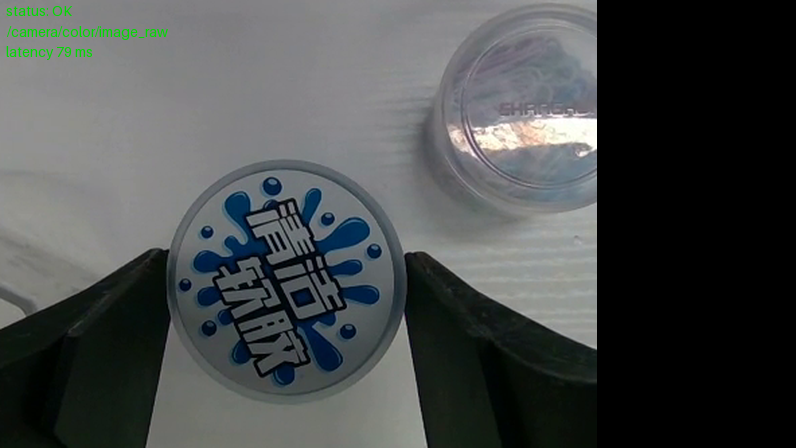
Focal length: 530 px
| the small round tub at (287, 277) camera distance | 5.3 in |
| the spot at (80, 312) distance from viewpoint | 3.9 in |
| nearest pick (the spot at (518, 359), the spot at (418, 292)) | the spot at (518, 359) |
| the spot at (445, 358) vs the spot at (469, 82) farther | the spot at (469, 82) |
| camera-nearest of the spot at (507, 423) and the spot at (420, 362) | the spot at (507, 423) |
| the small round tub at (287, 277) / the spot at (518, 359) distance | 2.8 in |
